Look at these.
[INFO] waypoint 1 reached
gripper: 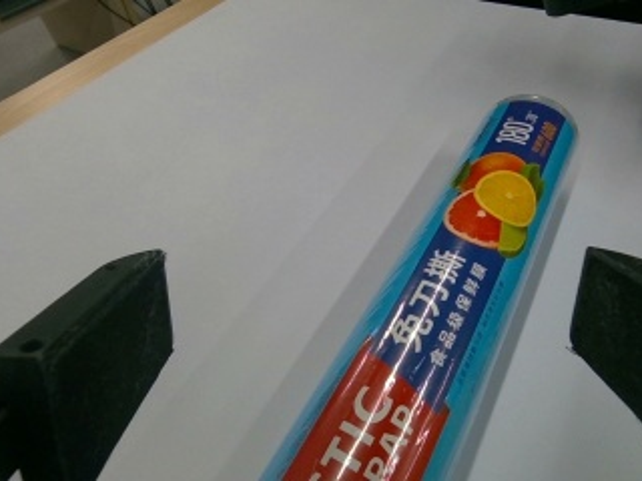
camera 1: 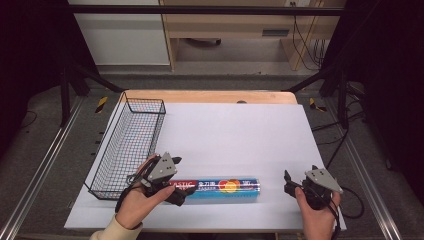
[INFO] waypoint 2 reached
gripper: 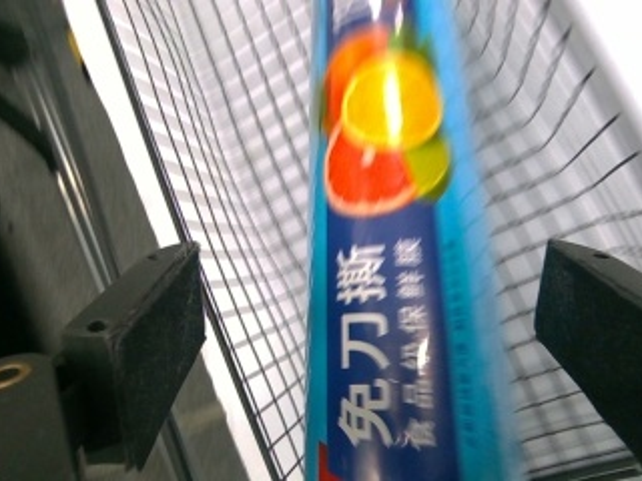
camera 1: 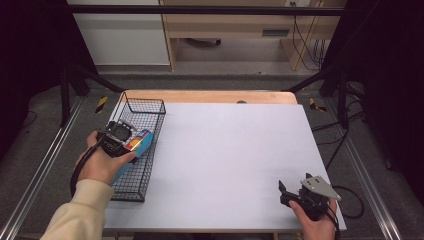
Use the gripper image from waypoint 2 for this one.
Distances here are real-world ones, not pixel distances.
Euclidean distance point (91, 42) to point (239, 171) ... 14.4 cm
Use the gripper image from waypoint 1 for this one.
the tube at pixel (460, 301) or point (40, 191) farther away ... point (40, 191)
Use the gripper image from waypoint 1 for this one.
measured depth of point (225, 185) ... 30.9 cm
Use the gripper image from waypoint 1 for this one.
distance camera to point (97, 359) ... 6.9 cm
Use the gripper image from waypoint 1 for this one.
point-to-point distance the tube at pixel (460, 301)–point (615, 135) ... 23.2 cm
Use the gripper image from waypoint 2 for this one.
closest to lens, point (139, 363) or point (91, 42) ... point (139, 363)
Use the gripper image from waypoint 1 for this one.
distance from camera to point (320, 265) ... 25.9 cm
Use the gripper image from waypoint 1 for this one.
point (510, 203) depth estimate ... 20.1 cm
